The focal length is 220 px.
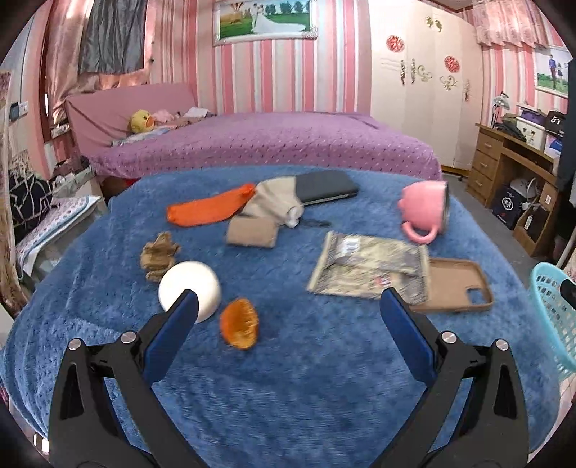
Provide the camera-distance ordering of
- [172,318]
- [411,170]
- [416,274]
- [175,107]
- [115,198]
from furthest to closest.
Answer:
[175,107], [411,170], [115,198], [416,274], [172,318]

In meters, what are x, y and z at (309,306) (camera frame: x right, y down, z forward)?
(0.020, 0.071, 0.195)

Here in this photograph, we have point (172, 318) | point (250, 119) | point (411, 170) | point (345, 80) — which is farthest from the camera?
point (345, 80)

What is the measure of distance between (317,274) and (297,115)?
1939 millimetres

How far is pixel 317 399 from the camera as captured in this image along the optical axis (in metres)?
0.121

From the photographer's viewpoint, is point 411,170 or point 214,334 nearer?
point 214,334

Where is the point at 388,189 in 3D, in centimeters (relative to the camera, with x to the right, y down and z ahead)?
(19.1, -7.6, 38.6)

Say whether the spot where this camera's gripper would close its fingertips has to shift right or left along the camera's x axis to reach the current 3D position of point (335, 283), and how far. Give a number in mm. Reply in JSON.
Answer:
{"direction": "right", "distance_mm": 46}

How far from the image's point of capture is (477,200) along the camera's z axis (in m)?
1.579

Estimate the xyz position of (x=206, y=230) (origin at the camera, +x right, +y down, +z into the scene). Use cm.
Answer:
(-11.4, 0.2, 29.6)

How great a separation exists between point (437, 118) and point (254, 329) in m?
2.775

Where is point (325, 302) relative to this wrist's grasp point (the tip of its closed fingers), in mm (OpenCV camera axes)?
(36, 33, 67)

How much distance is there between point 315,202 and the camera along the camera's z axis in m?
0.343

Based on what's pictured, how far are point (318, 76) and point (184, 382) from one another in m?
3.015

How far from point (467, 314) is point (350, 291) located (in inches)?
5.36

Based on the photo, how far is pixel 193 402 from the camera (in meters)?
0.110

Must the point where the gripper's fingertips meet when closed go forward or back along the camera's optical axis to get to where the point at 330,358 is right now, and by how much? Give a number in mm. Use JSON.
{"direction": "forward", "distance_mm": 20}

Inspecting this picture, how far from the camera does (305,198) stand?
13.51 inches

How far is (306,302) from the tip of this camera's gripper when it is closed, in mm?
78

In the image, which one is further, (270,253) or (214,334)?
(270,253)

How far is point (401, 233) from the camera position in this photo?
0.285m

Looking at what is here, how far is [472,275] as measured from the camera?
0.201 meters

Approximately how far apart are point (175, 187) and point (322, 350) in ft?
1.291

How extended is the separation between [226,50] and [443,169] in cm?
313.8

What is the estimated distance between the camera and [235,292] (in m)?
0.210

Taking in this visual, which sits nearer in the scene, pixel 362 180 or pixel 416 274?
pixel 416 274

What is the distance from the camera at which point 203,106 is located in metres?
2.578
